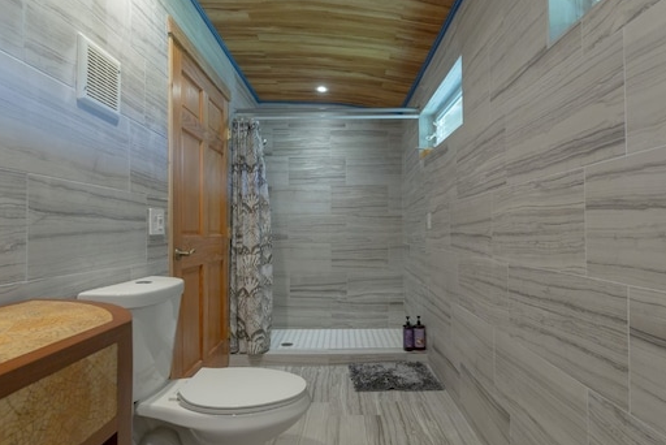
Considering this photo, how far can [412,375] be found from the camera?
104 inches

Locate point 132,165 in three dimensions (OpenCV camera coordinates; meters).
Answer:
(-0.81, -0.23, 1.56)

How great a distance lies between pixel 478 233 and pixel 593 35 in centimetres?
100

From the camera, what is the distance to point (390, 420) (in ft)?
6.76

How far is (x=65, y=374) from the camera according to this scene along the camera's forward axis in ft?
2.12

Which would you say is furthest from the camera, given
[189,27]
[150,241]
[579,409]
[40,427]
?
[189,27]

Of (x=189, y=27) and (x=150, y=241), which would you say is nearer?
(x=150, y=241)

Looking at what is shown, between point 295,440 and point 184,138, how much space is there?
1702 mm

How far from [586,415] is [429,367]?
187cm

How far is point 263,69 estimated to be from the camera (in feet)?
10.0

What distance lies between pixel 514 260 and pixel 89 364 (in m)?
1.38

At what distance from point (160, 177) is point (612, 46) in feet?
5.76

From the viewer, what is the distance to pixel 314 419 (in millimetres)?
2093

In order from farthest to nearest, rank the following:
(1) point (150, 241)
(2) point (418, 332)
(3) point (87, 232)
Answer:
(2) point (418, 332) > (1) point (150, 241) > (3) point (87, 232)

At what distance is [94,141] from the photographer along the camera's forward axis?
1.32 meters

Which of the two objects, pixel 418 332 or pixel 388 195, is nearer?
pixel 418 332

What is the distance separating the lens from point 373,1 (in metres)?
2.17

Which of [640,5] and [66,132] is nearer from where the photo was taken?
[640,5]

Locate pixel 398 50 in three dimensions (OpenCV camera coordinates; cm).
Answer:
(47, -122, 270)

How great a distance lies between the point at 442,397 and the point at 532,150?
168cm

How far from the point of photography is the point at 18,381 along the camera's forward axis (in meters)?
0.55

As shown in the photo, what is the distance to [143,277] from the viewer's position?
1.61 m

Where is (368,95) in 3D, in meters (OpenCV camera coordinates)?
(0.34, -1.18, 3.55)
